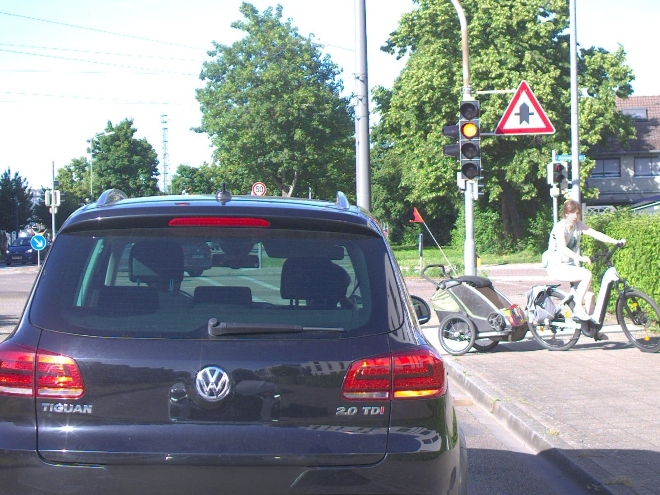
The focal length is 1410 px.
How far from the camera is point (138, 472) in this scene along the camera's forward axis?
15.0 ft

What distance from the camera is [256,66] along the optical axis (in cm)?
6810

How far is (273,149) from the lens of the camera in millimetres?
67527

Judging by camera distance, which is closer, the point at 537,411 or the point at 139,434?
the point at 139,434

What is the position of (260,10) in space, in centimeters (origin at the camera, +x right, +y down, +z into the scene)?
(-341, -1149, 6878)

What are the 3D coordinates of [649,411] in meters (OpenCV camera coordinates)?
(2.50, 1.28, 11.11)

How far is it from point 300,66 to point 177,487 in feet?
208

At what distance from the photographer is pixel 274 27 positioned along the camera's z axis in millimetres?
70055

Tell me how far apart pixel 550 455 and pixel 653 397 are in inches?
103

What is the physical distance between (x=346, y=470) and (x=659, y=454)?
4838mm

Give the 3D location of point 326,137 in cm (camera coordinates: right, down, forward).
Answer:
(-17, -535, 6915)

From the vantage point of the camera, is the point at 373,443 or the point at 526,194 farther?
the point at 526,194

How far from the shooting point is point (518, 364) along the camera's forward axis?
15254 mm

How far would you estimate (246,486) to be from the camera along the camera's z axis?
4668mm

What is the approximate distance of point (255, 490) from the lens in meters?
4.70

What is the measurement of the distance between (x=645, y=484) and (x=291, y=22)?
6208cm

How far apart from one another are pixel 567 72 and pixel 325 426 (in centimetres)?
4619

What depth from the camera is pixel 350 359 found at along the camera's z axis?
15.8 feet

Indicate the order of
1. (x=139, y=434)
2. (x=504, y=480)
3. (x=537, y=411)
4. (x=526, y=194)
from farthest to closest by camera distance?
(x=526, y=194)
(x=537, y=411)
(x=504, y=480)
(x=139, y=434)

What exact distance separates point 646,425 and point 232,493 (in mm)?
6297

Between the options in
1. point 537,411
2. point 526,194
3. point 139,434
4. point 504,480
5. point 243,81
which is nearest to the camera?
point 139,434

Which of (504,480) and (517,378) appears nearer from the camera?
(504,480)

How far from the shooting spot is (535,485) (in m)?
8.79
